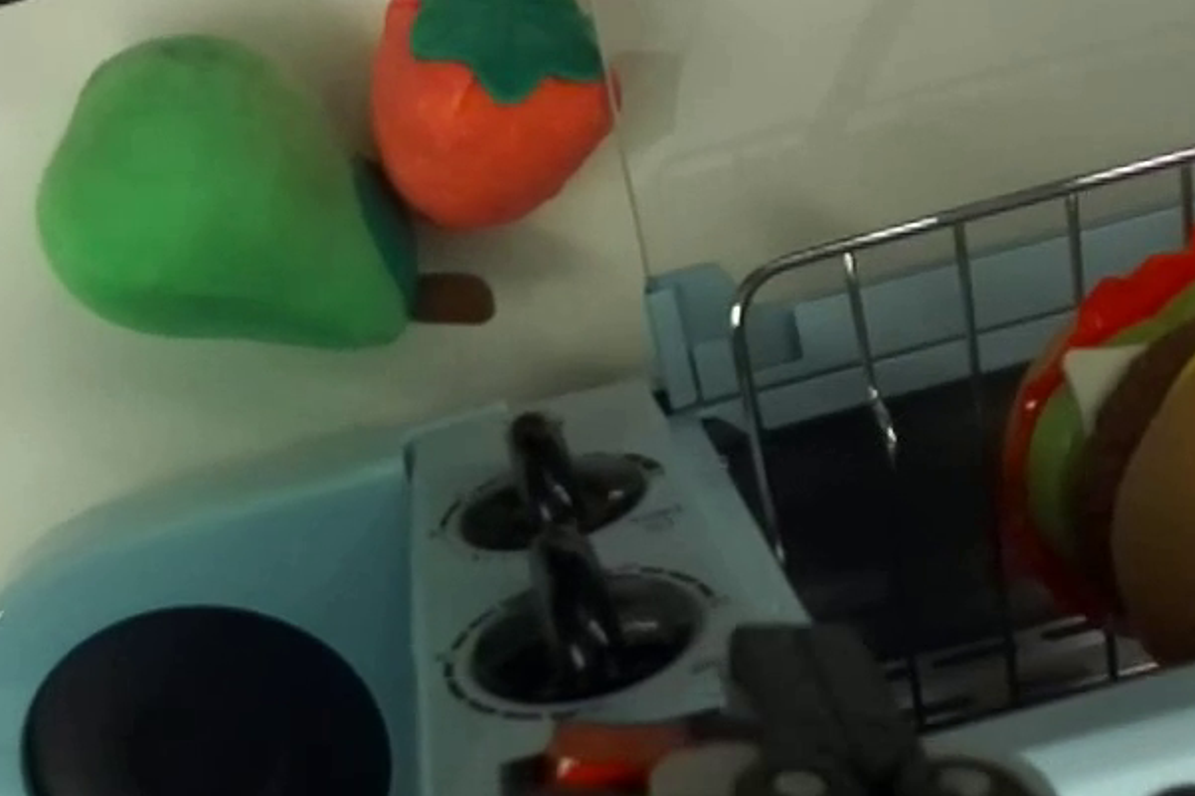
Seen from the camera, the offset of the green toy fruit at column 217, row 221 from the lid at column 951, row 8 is 0.157 m left, 0.059 m down and 0.050 m back.
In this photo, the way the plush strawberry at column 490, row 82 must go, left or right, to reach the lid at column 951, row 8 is right.
